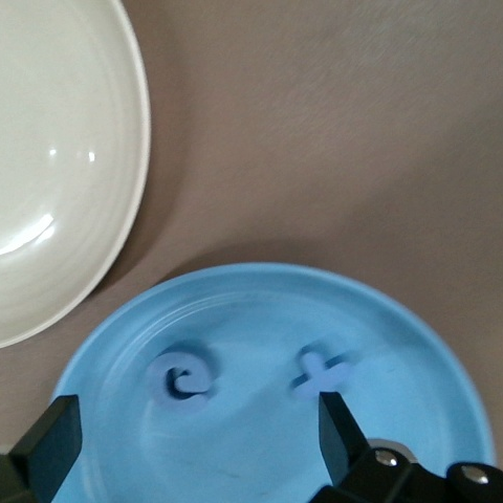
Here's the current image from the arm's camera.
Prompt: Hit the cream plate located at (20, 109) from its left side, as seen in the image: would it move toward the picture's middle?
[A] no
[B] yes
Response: [B] yes

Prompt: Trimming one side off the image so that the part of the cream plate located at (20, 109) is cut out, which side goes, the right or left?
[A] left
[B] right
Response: [A] left

